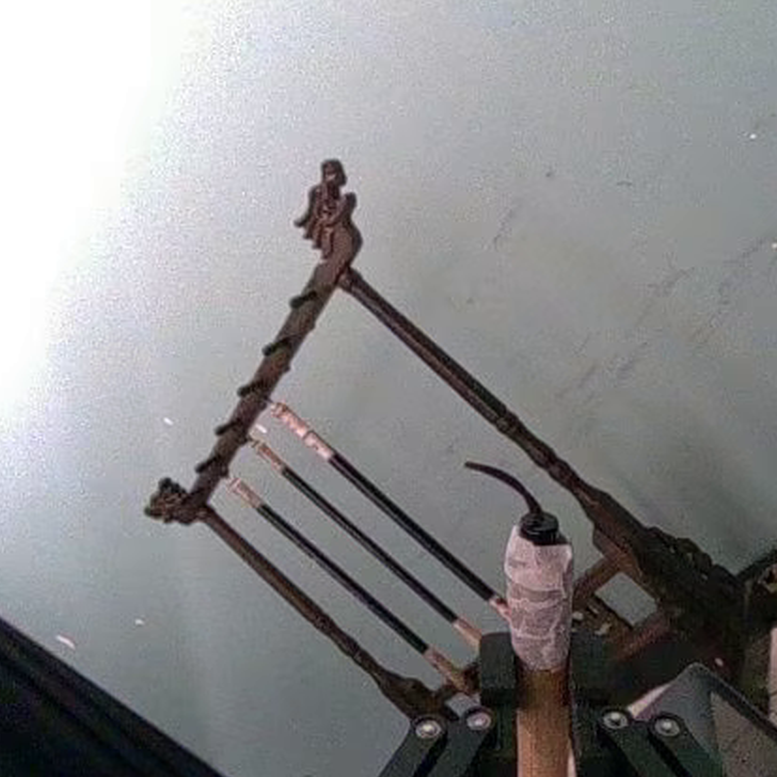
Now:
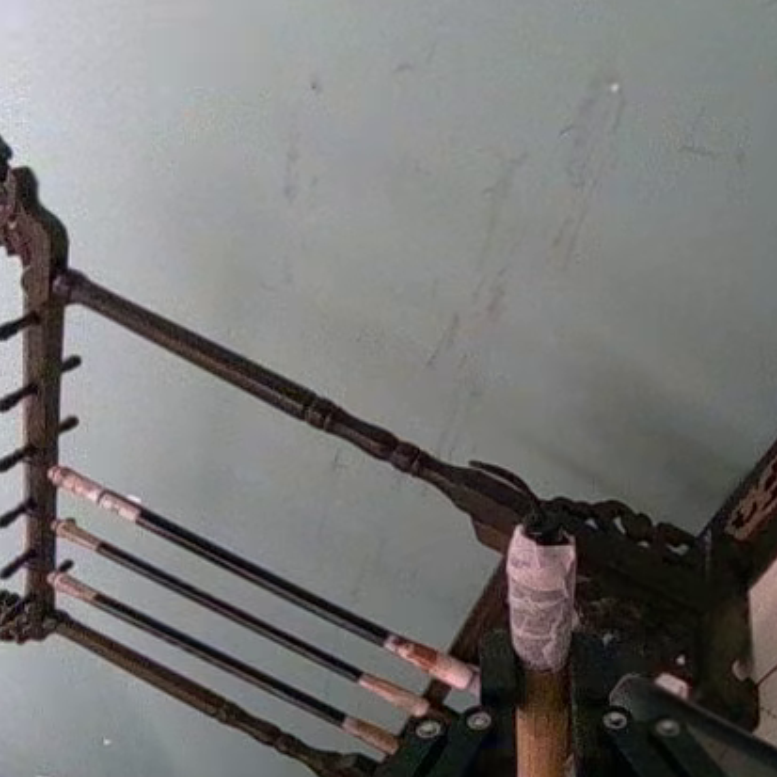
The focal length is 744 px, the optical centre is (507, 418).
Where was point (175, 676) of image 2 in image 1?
[287, 582]
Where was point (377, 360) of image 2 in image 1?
[518, 380]
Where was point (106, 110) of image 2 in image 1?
[377, 139]
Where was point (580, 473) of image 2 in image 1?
[649, 508]
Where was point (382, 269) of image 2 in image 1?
[550, 316]
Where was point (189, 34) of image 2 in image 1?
[468, 110]
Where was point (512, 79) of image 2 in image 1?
[703, 218]
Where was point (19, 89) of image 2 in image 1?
[313, 103]
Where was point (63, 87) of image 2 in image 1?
[349, 113]
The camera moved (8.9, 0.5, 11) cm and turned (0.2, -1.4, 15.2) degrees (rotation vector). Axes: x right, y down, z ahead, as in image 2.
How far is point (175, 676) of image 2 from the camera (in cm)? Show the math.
In image 1: (287, 582)
Lens distortion: small
Without the rotation = (287, 582) rotated by (-0.2, 1.4, -15.2) degrees = (357, 633)
Parallax in x = 357 - 175 = 182 px
Pixels from centre = 357 - 507 = -150 px
Depth = (focal length · move right - pixels from centre · move ahead) / parallax = (744 · 8.9 - (-150) · 11) / 182 = (6621.6 - (-1650)) / 182 = 8271.6 / 182 = 45.4 cm
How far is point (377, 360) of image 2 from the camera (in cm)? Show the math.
In image 1: (518, 380)
Lens distortion: small
Without the rotation = (518, 380) rotated by (-0.2, 1.4, -15.2) degrees = (526, 379)
Parallax in x = 526 - 377 = 149 px
Pixels from centre = 526 - 507 = 19 px
Depth = (focal length · move right - pixels from centre · move ahead) / parallax = (744 · 8.9 - 19 · 11) / 149 = (6621.6 - 209) / 149 = 6412.6 / 149 = 43.0 cm
